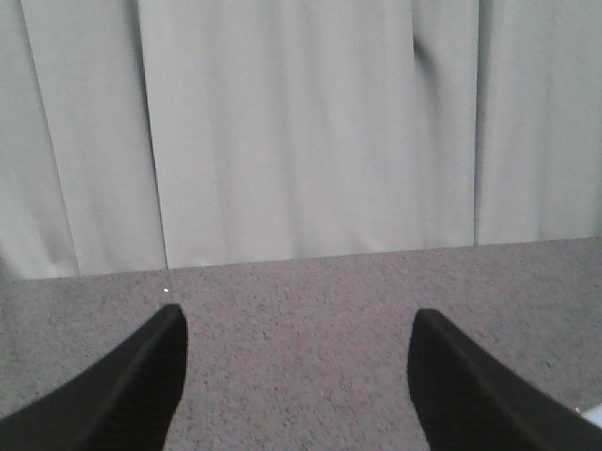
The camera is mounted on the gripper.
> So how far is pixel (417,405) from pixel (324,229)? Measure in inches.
Looks like 21.2 in.
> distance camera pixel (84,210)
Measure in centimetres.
Approximately 58.8 cm.
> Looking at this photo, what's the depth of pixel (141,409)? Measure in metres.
Approximately 0.084 m.
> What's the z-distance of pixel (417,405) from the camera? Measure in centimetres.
10.9 cm, roughly.
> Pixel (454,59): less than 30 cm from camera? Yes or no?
no
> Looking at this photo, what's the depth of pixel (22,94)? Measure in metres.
I'd estimate 0.535 m.
